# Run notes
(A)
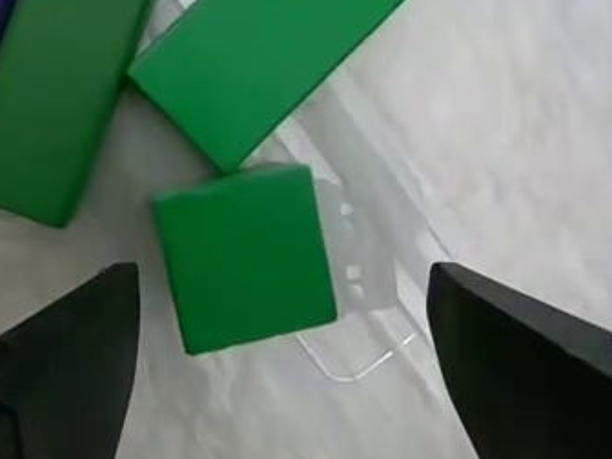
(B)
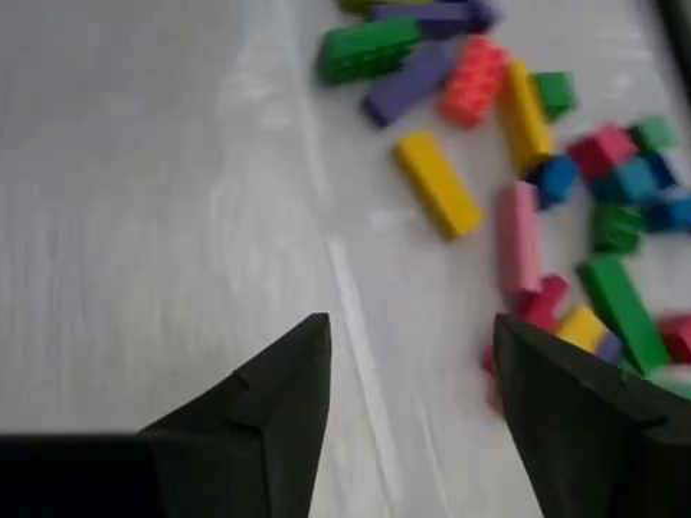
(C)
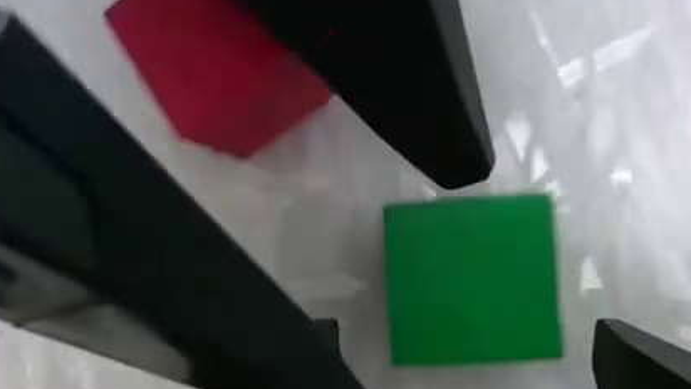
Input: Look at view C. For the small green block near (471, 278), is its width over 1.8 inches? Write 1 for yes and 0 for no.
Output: 0
